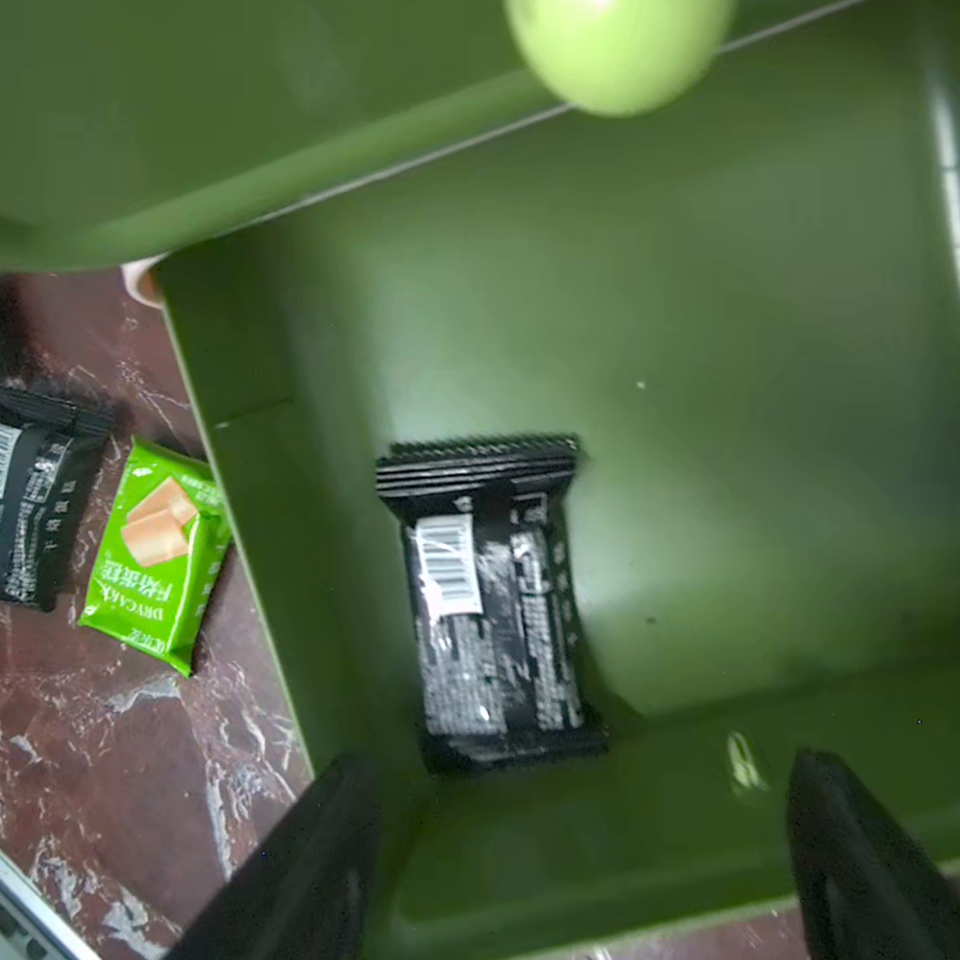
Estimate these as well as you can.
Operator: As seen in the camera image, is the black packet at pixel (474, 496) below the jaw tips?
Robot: No
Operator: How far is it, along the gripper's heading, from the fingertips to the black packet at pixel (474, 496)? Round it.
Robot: 9 cm
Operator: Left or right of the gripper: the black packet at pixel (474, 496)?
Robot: Left
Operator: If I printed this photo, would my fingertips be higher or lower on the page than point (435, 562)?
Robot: Lower
